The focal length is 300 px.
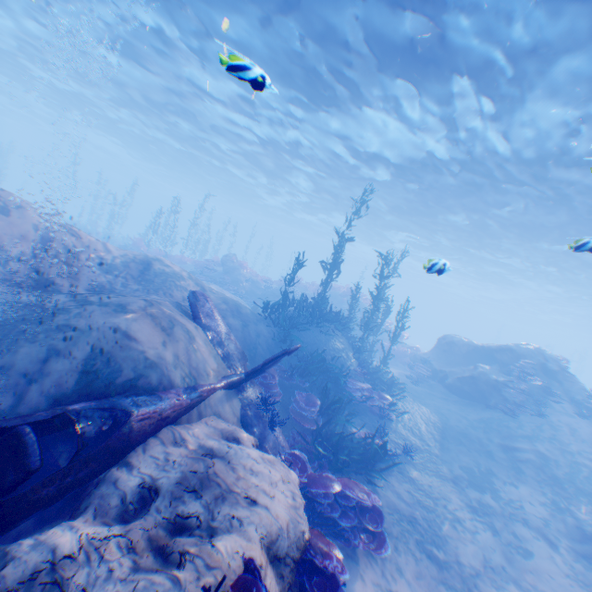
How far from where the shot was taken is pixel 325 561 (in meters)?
4.17

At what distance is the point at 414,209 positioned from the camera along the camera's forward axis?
25500mm

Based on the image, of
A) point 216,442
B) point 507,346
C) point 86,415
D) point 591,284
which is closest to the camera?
point 86,415

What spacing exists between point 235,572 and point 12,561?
210 cm

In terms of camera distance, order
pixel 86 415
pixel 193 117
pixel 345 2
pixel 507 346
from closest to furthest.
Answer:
pixel 86 415, pixel 345 2, pixel 507 346, pixel 193 117

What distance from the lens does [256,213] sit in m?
58.0

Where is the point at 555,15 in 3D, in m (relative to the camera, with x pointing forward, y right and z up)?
(7.93, 6.95, 7.52)

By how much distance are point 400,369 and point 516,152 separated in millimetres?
14324

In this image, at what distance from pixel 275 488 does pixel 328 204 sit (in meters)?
32.4

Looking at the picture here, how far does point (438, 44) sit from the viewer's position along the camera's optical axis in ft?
32.7

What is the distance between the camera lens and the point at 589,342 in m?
66.2

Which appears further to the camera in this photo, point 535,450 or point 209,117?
point 209,117

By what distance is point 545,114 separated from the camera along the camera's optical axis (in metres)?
11.1

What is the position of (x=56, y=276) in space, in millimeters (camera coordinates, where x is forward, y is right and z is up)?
(7711, -6229, 518)

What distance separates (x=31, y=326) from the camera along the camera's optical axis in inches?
189

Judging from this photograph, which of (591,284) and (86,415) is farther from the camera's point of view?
(591,284)

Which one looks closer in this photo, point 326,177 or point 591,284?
point 326,177

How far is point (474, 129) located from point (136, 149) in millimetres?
43573

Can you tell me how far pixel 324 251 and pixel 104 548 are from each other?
7770cm

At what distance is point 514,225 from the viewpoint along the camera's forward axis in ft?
70.2

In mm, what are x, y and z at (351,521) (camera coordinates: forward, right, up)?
(6309, 1173, -4800)

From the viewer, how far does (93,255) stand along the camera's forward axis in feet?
29.1

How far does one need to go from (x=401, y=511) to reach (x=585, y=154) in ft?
51.1
